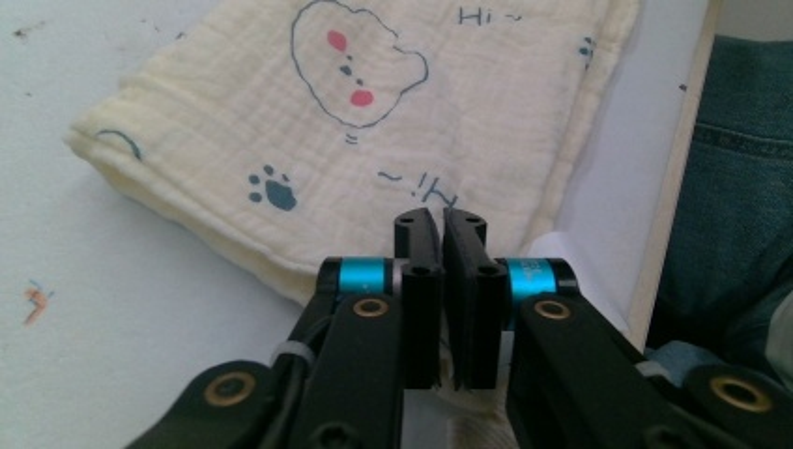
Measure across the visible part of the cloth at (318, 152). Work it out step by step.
True size ≈ 14.8 cm
Edge pixels: (75, 152), (578, 152)
Size in the image = 578 - 75 = 503 px
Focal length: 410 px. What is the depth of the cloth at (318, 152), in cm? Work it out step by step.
Distance = focal length * true size / size in the image = 410 * 14.8 / 503 = 12.1 cm
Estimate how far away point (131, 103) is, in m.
0.105
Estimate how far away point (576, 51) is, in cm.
16.3
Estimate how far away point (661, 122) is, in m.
0.147
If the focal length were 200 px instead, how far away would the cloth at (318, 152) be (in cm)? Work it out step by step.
Distance = focal length * true size / size in the image = 200 * 14.8 / 503 = 5.9 cm
